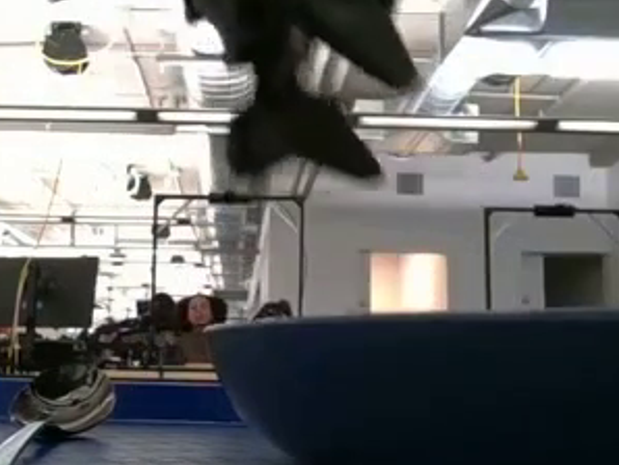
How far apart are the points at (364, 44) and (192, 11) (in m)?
0.126
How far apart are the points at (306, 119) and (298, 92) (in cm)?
2.7
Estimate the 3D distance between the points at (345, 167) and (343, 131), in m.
0.023
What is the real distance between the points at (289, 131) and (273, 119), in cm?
1.3
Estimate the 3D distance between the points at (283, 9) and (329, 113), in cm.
7.6
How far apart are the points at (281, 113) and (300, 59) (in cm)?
3.6
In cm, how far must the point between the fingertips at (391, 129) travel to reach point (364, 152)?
3.0
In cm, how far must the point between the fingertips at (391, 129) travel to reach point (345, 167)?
3.5
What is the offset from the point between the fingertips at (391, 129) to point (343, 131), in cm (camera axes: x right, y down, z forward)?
-1.6, -0.9, 3.9
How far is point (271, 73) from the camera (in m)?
0.375
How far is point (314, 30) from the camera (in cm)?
29.8
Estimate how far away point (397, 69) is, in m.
0.289
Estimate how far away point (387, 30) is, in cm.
29.5
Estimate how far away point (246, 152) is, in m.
0.394
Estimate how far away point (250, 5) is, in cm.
33.8
